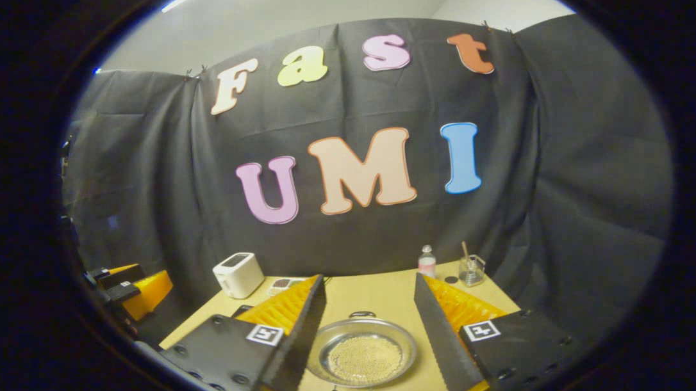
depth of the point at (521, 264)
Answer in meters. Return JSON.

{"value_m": 0.664}

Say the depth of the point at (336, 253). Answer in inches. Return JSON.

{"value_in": 32.7}

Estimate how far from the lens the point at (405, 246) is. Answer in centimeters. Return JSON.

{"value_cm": 79.1}

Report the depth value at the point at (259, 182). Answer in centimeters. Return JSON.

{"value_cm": 79.2}

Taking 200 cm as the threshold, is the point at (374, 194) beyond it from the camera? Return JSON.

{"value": false}

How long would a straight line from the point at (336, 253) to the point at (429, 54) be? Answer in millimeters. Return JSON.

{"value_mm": 1047}

